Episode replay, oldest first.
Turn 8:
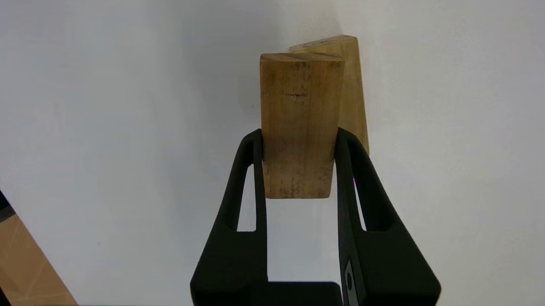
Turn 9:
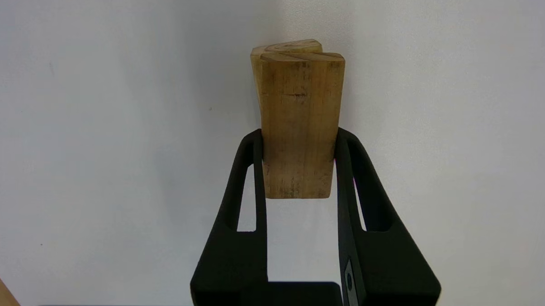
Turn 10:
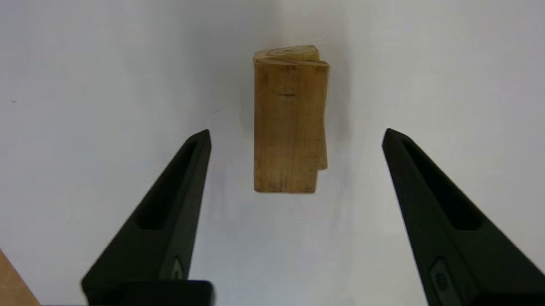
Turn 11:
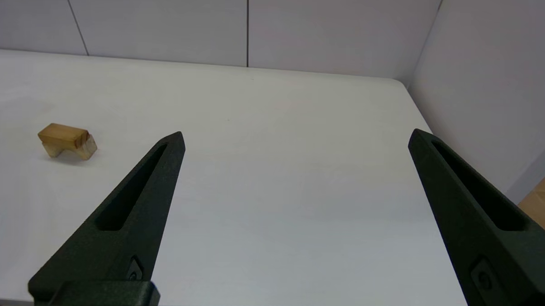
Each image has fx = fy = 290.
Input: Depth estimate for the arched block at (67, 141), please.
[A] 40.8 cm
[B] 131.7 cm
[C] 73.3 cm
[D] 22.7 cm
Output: [A] 40.8 cm
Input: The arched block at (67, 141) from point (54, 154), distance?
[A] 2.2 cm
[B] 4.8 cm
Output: [B] 4.8 cm
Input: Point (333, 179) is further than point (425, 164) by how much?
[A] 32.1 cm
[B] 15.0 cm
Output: [A] 32.1 cm
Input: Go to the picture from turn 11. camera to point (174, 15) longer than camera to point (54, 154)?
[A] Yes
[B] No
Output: [A] Yes
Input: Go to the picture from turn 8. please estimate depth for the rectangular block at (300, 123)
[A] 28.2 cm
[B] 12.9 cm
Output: [B] 12.9 cm
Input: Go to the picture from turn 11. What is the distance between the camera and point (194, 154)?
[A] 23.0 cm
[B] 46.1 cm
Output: [B] 46.1 cm
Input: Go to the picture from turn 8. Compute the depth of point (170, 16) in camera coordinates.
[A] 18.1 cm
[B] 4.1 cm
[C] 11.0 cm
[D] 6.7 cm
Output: [A] 18.1 cm
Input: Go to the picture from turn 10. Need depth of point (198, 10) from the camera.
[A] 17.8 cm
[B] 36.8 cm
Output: [A] 17.8 cm
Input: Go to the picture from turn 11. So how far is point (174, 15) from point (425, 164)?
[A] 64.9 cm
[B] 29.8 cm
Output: [A] 64.9 cm
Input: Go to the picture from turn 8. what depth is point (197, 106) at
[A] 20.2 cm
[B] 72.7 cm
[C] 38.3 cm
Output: [A] 20.2 cm
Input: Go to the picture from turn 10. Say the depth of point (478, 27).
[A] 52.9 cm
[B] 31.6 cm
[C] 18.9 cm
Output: [C] 18.9 cm
